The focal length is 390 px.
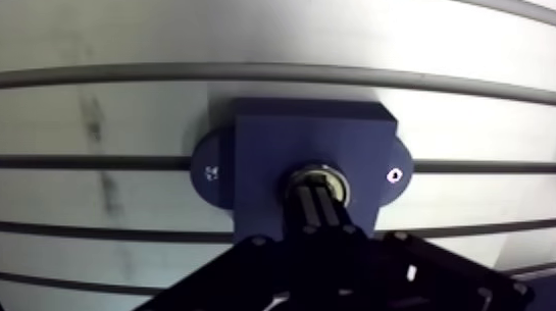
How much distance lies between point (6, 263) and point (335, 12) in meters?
0.268

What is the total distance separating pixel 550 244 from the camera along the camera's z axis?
0.268m

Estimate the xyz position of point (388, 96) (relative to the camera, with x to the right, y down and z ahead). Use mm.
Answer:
(57, -30, 195)

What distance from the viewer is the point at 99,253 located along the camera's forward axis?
22.5 cm

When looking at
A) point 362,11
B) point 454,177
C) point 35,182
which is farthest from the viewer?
point 454,177

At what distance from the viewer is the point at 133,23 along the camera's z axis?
0.165m

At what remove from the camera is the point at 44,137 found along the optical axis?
0.185 m

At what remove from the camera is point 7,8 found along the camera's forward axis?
0.494ft

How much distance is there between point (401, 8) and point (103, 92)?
0.497 ft

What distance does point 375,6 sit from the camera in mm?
173

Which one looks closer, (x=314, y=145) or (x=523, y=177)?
(x=314, y=145)

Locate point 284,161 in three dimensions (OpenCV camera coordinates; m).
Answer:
(0.003, 0.003, 0.178)

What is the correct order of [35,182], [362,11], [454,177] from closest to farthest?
[362,11] < [35,182] < [454,177]

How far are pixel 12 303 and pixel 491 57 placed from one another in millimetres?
375

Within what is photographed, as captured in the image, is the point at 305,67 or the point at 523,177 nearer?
the point at 305,67

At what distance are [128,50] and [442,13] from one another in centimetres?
15.5

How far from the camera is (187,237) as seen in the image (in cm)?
22.9

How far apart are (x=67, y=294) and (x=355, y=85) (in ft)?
0.782

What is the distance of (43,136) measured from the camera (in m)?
0.184

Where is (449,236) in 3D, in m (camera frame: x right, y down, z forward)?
(0.120, 0.055, 0.249)

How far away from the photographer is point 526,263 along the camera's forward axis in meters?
0.274

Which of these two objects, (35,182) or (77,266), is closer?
(35,182)

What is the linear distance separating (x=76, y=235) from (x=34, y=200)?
0.116 feet
